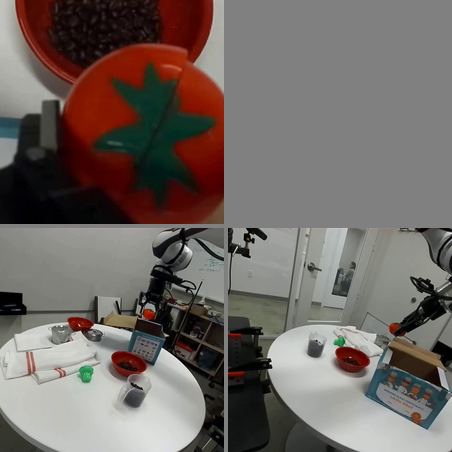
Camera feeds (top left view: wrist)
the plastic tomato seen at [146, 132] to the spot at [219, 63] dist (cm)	31
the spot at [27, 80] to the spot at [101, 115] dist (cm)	27
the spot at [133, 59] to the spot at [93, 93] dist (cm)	2
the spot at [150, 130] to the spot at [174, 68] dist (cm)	2
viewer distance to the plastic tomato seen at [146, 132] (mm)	143
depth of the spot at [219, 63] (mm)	436
